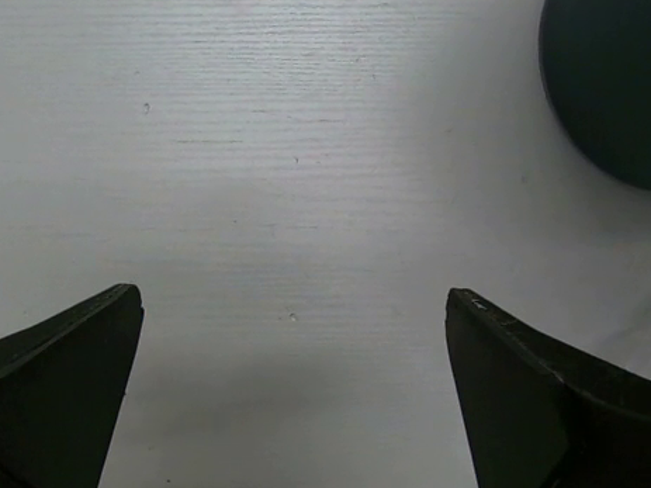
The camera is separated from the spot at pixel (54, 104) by 252 mm.
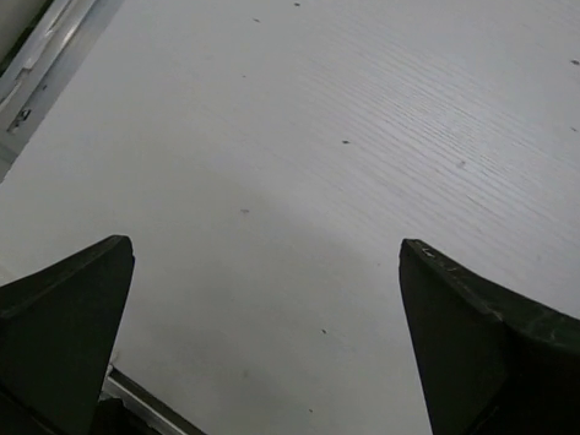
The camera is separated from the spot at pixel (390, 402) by 307 mm.
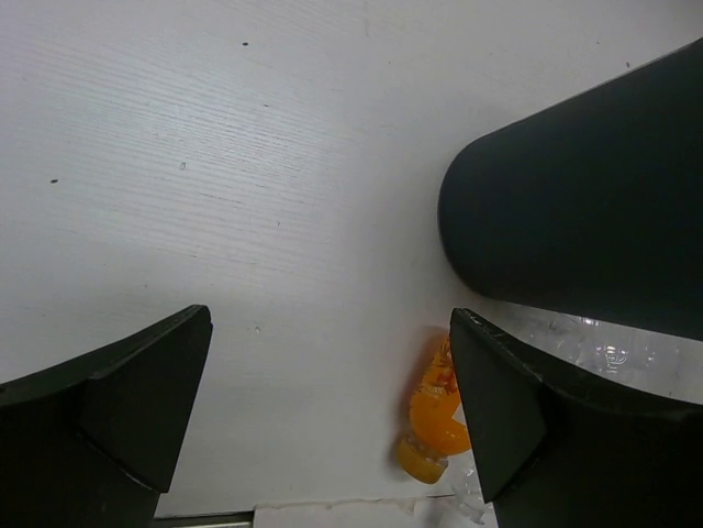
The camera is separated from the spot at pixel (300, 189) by 324 mm.
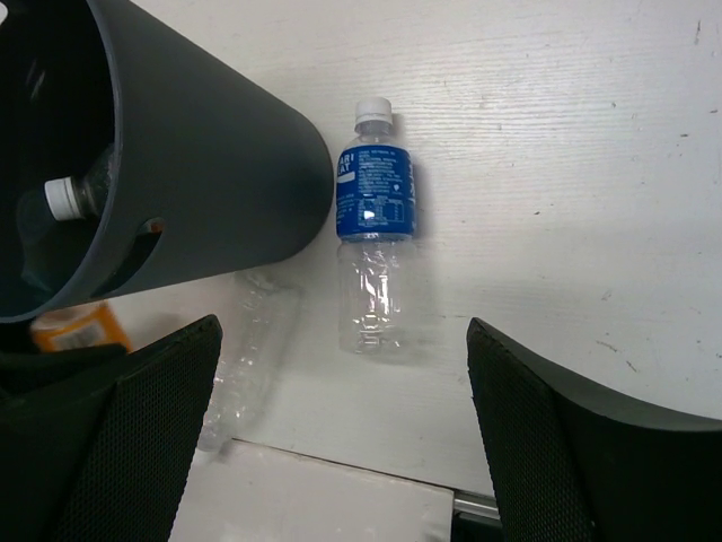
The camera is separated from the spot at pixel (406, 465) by 410 mm.
